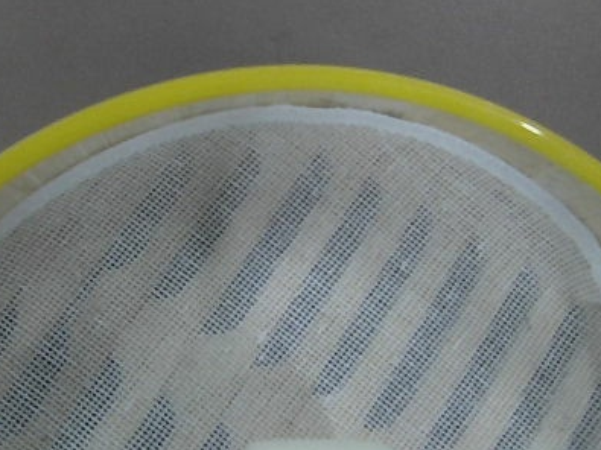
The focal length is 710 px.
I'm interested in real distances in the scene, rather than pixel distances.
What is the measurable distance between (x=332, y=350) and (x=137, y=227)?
0.189 feet

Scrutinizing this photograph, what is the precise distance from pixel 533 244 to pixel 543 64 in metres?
0.074

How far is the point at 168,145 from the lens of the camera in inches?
6.51

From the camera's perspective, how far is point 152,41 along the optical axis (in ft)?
0.696

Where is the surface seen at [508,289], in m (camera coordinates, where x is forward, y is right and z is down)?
(0.186, 0.054, 0.017)

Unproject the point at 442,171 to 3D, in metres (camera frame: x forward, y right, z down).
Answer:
(0.177, 0.035, -0.013)

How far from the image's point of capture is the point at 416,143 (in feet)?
0.565

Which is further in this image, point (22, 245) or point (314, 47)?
point (314, 47)

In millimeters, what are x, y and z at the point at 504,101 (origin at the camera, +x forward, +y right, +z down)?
(224, 64, -39)

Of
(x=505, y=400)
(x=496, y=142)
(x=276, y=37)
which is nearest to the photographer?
(x=496, y=142)

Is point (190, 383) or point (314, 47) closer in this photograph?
point (190, 383)

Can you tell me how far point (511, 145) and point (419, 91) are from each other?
0.025 metres

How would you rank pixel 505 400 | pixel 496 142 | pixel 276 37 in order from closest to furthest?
pixel 496 142, pixel 505 400, pixel 276 37

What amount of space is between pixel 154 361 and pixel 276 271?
0.037 m

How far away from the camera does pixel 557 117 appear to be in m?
0.225

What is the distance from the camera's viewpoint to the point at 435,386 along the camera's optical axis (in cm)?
18.1

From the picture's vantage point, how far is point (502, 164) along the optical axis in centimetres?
16.9

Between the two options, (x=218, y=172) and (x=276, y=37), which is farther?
(x=276, y=37)

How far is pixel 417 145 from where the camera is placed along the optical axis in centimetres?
17.3

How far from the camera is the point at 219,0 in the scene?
21.7 centimetres

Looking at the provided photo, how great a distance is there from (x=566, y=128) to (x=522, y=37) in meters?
0.032

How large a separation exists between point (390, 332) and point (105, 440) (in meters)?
0.075

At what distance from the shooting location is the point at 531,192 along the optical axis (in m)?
0.173
